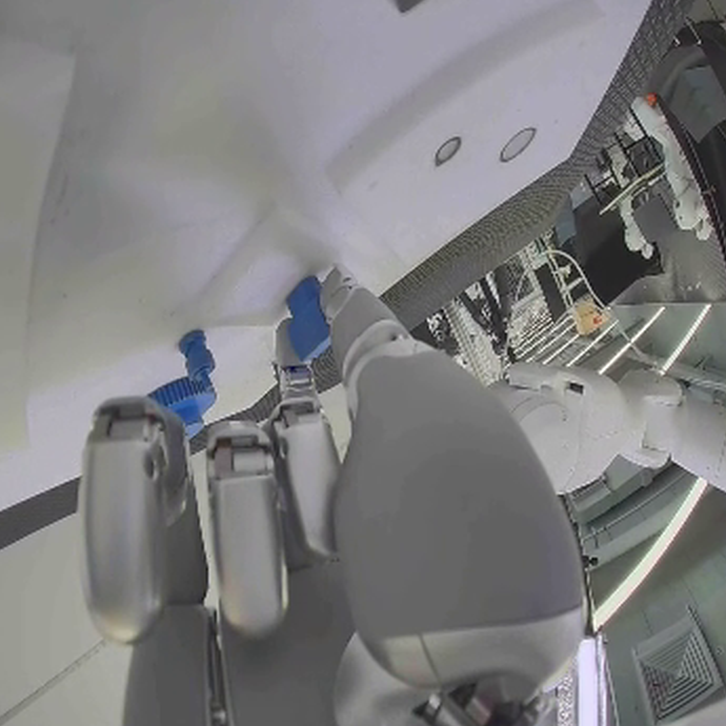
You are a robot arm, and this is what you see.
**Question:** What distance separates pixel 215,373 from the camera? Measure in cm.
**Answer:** 16.7 cm

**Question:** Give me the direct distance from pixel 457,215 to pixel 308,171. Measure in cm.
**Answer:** 11.8 cm

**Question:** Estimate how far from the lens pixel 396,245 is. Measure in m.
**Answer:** 0.159 m

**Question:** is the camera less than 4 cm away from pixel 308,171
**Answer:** no

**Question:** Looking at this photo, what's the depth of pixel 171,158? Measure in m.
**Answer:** 0.048 m

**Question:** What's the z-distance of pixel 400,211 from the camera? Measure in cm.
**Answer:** 12.6 cm

